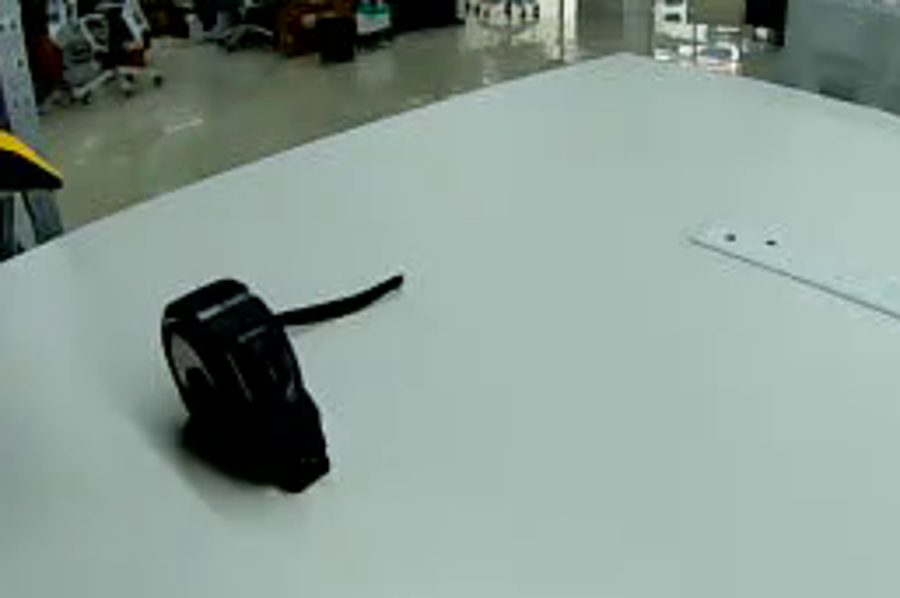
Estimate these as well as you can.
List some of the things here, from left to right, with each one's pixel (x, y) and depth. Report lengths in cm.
black tape measure: [229, 358]; 33.1 cm
white office chair: [845, 54]; 101.3 cm

